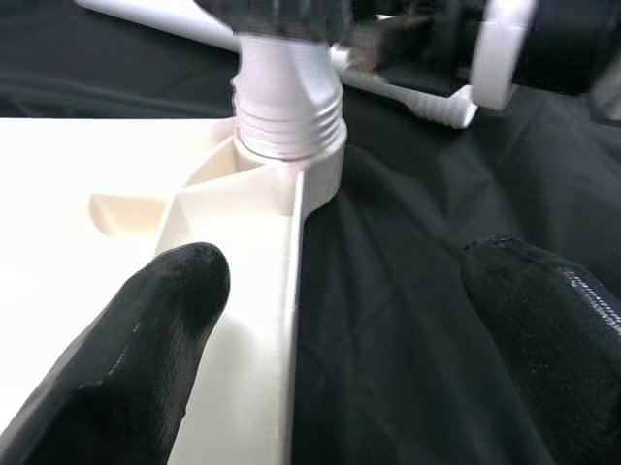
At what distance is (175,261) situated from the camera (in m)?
0.08

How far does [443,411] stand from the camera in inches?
6.91

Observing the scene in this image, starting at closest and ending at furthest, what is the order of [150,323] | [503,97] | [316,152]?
[150,323]
[503,97]
[316,152]

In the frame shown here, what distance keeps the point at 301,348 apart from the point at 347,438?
4.6 cm

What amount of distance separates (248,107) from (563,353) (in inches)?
6.49

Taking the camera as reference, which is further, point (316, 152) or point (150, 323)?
point (316, 152)

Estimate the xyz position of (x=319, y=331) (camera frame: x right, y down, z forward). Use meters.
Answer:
(0.002, 0.051, 0.202)

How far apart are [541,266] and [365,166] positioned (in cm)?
21.9

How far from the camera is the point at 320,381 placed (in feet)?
0.60

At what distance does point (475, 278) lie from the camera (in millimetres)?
94

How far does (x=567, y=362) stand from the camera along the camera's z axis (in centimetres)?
6.4

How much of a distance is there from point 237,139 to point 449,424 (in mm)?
170

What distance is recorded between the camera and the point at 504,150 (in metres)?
0.30

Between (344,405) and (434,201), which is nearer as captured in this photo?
(344,405)

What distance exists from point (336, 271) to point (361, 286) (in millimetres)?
17

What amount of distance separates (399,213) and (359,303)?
0.07 meters

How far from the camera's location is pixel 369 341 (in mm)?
198

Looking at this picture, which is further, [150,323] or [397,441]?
[397,441]

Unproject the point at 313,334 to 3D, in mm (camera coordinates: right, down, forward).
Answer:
(-1, 52, 201)

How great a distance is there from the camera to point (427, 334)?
20.0cm

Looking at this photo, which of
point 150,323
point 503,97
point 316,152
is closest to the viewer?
point 150,323

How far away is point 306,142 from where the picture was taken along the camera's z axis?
0.648 ft

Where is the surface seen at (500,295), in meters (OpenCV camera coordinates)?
(0.039, 0.014, 0.084)
